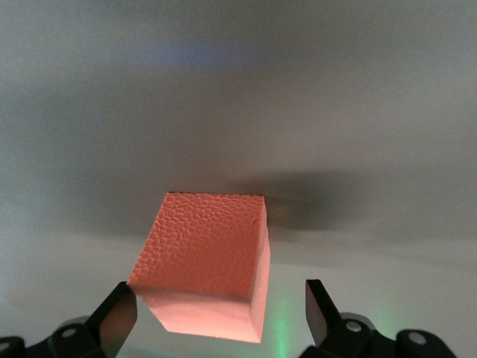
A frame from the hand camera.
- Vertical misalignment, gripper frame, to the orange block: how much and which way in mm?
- 20 millimetres up.
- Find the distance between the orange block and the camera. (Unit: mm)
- 132 millimetres, roughly.
